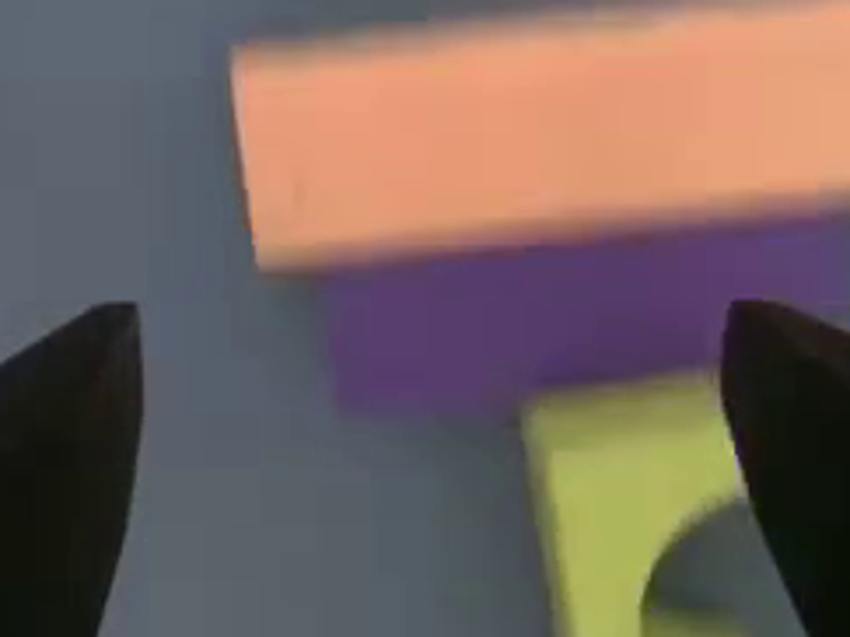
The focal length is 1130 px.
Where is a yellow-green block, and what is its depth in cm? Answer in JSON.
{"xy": [603, 505], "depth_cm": 16.6}
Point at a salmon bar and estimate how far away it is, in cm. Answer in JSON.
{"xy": [666, 103], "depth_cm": 16.5}
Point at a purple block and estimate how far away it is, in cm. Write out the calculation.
Pixel: (599, 320)
Edge pixels: (330, 351), (844, 292)
Apparent size = sqrt((844 - 330)^2 + (351 - 292)^2) = 517 px
Actual size ≈ 8.4 cm
Distance from the camera = focal length * actual size / apparent size = 1130 * 8.4 / 517 = 18.4 cm
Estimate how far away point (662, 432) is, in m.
0.17
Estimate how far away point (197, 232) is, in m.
0.19
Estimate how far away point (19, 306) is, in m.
0.19
